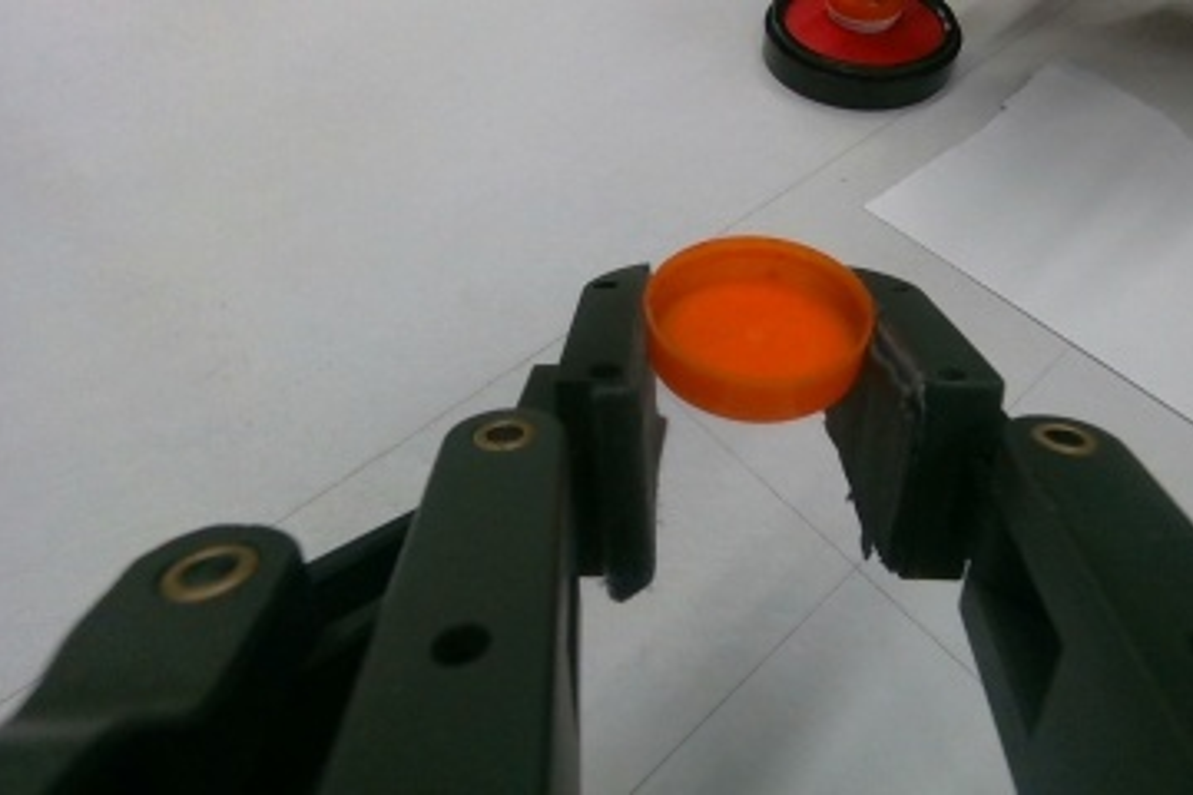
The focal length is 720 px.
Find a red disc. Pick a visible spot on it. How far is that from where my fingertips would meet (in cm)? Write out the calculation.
Where the fingertips would meet: pixel (727, 366), depth ≈ 10.8 cm
Red disc: pixel (909, 41), depth ≈ 24.7 cm
Ahead = object depth − fingertip depth = 24.7 − 10.8 = 13.9 cm
Right of the fingertips ≈ 6.9 cm
Down from the fingertips ≈ -11.8 cm
Distance = √(ahead² + right² + down²) = √(13.9² + 6.9² + (-11.8)²) = 19.5 cm
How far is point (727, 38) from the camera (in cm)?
26.8
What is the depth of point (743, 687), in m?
0.140
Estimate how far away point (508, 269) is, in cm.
20.0
